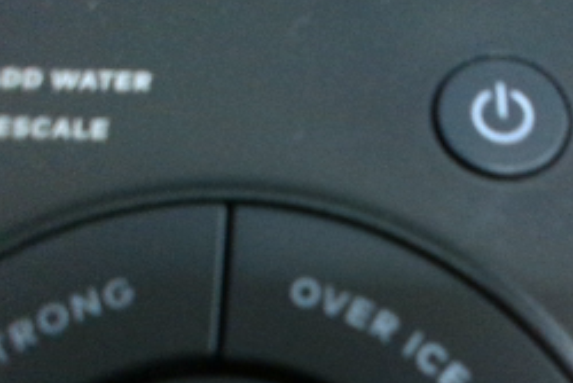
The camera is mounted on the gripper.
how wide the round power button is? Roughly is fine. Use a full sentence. Side to side, the width of the round power button is about 12 millimetres.
